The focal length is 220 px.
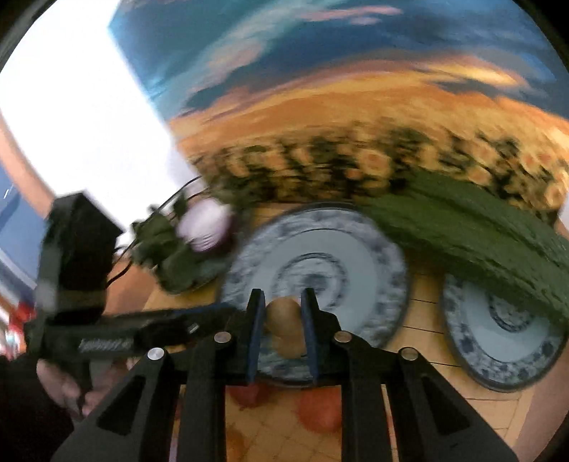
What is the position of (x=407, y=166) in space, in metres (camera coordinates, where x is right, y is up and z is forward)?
(0.108, 0.057, 0.168)

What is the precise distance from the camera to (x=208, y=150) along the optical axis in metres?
0.280

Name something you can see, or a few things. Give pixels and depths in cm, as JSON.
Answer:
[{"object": "blue plate", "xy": [373, 256], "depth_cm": 17.5}, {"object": "tan round fruit", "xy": [285, 322], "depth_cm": 11.8}]

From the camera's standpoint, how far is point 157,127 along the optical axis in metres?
0.353

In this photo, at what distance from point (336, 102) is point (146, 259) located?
0.881 ft

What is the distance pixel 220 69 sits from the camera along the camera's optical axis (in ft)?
0.558

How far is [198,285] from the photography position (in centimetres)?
22.8

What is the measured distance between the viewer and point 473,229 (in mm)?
103

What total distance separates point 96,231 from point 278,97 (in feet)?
0.626

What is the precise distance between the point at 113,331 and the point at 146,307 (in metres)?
0.245

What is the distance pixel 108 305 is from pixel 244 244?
1.269 feet

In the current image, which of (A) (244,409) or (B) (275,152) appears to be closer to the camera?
(A) (244,409)

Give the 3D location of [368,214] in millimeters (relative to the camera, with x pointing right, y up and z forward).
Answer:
(63, 12, 159)

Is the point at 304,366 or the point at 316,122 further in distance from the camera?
the point at 316,122

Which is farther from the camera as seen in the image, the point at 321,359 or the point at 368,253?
the point at 368,253

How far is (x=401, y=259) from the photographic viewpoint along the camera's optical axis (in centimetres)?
15.0

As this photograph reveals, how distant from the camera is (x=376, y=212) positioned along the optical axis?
0.150m

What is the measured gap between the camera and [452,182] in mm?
133
